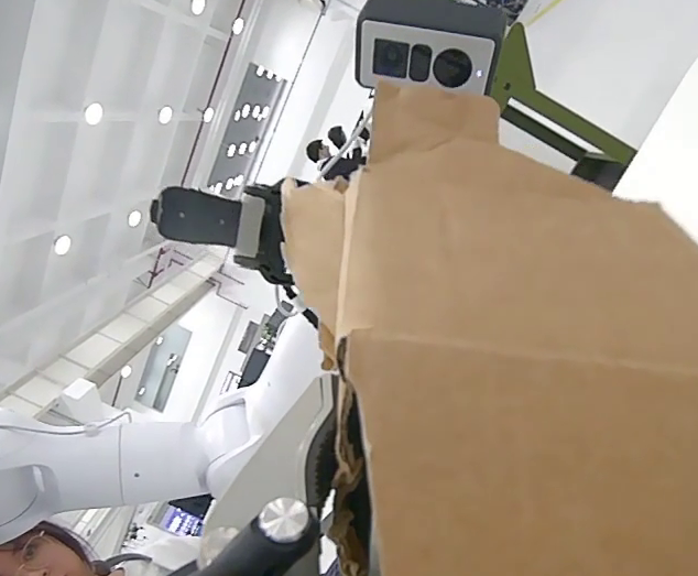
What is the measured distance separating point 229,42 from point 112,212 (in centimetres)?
260.9

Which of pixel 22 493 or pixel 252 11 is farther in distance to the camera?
pixel 252 11

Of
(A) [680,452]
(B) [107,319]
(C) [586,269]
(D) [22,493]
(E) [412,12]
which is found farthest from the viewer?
(B) [107,319]

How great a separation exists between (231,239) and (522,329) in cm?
17.8

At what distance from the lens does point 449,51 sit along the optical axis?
25.0 cm

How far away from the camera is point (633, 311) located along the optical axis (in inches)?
2.93

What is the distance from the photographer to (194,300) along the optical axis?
6.353m

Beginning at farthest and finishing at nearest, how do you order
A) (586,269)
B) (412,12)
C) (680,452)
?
(412,12) → (586,269) → (680,452)

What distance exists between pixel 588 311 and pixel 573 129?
0.906 m

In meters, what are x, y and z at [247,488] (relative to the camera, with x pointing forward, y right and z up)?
(0.090, -0.019, -0.035)

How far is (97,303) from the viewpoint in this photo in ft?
20.065

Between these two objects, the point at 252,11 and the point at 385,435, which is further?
the point at 252,11

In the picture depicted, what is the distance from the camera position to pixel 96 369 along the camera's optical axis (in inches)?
219.88

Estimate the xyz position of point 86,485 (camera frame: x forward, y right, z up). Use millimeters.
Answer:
(502, -266, -194)

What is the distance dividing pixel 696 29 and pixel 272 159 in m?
5.495

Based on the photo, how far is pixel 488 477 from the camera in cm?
6.0

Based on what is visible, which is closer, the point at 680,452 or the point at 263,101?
the point at 680,452

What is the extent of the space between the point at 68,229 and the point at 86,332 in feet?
4.208

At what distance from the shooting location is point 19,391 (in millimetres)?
5128

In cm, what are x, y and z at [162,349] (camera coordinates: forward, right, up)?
(608.1, -219.9, -70.4)

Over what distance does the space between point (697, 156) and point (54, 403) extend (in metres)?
5.611

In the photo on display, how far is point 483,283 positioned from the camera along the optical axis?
0.081m

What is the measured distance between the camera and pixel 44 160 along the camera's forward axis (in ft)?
15.990
